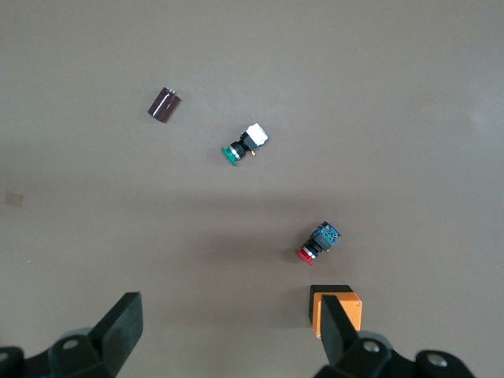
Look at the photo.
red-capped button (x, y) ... (319, 243)
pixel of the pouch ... not in this picture
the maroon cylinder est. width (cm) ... 3
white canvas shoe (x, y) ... no white canvas shoe in view
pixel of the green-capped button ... (242, 145)
